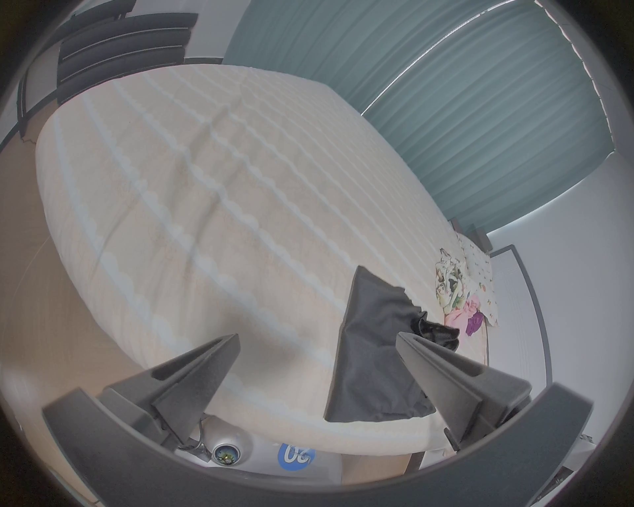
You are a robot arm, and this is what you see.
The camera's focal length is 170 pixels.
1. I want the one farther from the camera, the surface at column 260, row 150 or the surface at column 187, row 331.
surface at column 260, row 150
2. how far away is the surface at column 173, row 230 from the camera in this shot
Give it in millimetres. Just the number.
148
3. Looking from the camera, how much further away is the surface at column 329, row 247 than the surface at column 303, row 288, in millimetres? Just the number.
54
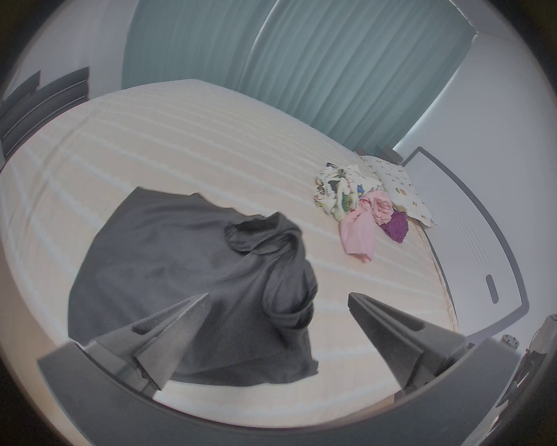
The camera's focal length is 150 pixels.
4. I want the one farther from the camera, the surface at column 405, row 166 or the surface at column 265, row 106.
surface at column 405, row 166
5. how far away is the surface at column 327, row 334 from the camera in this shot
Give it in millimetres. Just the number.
189
